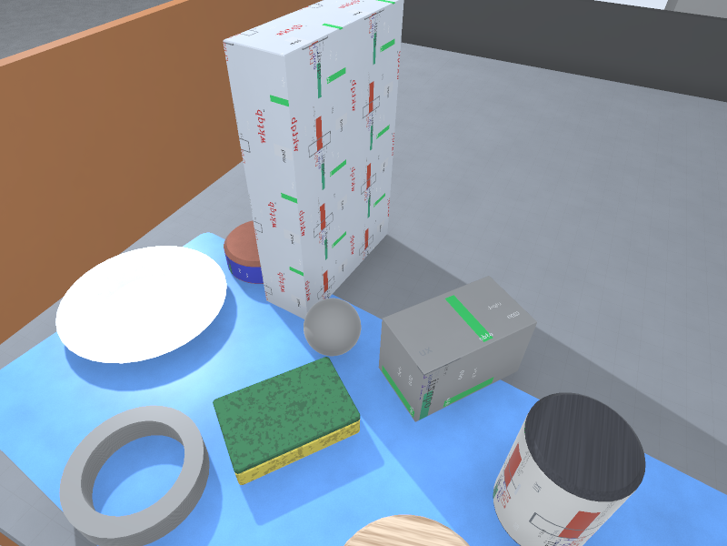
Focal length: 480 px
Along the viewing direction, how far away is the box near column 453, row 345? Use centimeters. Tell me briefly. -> I'd estimate 40.6 cm.
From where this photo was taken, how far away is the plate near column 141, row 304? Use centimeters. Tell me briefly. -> Roughly 52.8 cm.
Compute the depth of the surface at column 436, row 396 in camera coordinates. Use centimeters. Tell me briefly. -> That's 42.3 cm.
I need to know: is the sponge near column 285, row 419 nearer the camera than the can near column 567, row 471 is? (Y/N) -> N
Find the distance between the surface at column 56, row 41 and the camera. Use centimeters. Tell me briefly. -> 62.2 cm or so.
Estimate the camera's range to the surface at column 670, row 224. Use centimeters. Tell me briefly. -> Depth: 66.1 cm.
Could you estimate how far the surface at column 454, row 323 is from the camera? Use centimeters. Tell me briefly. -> It's 42.4 cm away.
